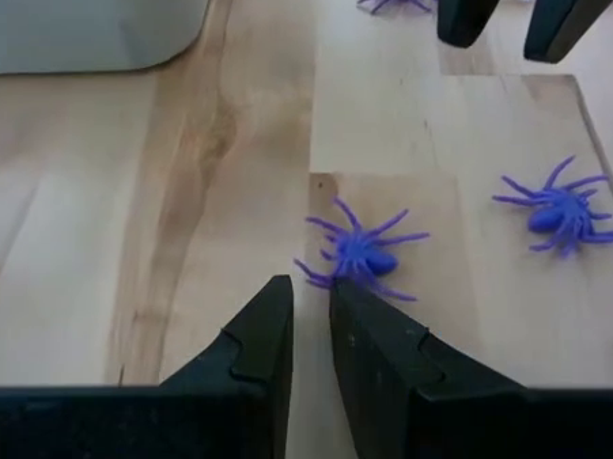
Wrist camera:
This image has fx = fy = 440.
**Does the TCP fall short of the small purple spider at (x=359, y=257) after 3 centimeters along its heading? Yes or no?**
No.

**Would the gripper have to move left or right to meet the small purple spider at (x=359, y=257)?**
right

